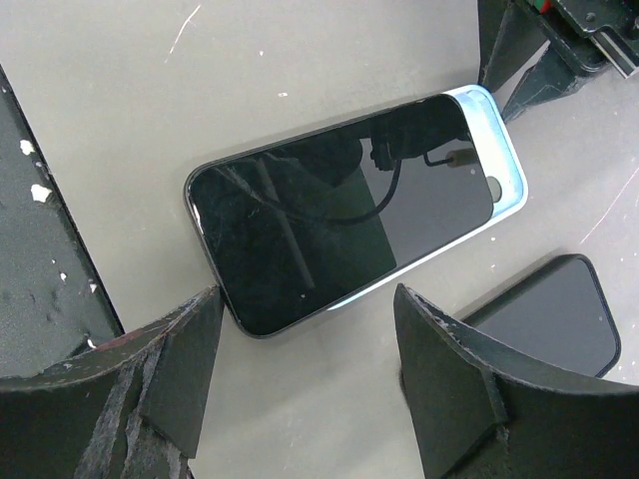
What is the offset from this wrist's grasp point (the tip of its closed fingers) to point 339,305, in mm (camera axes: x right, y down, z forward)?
(13, 9, 34)

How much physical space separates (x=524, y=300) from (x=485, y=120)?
105mm

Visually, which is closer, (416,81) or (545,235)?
(416,81)

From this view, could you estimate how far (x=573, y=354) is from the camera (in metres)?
0.227

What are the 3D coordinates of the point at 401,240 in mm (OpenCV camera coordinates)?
(40, -1, 189)

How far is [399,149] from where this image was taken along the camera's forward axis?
0.626 ft

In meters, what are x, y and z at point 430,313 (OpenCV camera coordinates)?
(0.033, 0.021, 0.114)

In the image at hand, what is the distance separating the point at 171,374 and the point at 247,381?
0.253ft

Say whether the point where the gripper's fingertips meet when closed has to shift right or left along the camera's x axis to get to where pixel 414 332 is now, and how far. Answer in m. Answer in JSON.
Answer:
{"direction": "right", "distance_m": 0.033}

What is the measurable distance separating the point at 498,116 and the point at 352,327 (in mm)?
146

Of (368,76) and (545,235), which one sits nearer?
(368,76)

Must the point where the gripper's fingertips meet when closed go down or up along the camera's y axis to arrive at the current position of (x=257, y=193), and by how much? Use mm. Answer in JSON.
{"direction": "up", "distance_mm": 41}

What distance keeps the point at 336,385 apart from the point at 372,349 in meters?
0.024

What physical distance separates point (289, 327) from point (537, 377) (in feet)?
0.365

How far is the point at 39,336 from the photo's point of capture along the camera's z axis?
13.5cm

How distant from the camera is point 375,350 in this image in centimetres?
18.9

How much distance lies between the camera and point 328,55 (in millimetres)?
194

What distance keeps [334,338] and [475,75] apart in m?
0.176

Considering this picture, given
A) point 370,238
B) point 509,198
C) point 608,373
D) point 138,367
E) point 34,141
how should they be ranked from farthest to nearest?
point 608,373, point 509,198, point 370,238, point 34,141, point 138,367

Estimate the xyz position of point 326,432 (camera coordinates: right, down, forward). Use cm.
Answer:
(0.3, 8.6, 17.5)

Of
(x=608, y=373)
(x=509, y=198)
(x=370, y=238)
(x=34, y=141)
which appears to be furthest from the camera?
(x=608, y=373)

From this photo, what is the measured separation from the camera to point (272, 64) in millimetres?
182

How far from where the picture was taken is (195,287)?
159 mm

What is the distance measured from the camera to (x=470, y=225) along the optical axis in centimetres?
20.6

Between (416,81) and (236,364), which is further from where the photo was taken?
(416,81)

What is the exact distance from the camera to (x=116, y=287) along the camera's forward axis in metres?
0.148

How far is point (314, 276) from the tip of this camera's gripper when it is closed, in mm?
22
